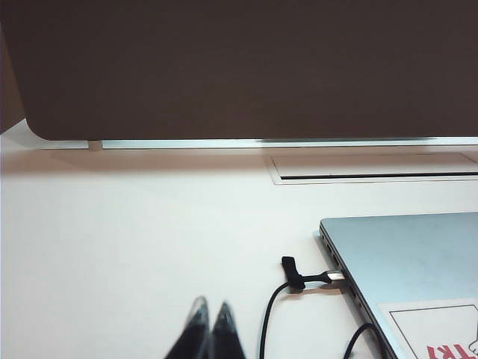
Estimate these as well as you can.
how should u move the fingers to reach the paper-like white sticker (side, height, depth)
Report lengths in mm.
Right 155 millimeters / down 150 millimeters / forward 112 millimeters
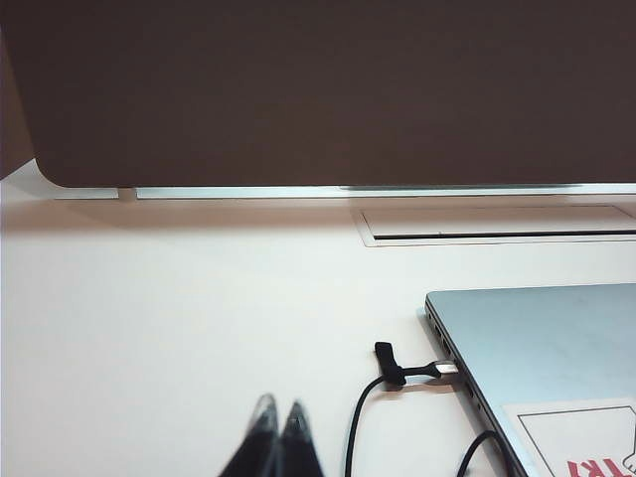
how should u move the fingers to reach the paper-like white sticker (side, height, depth)
Report lengths in mm.
Right 153 millimeters / down 152 millimeters / forward 113 millimeters
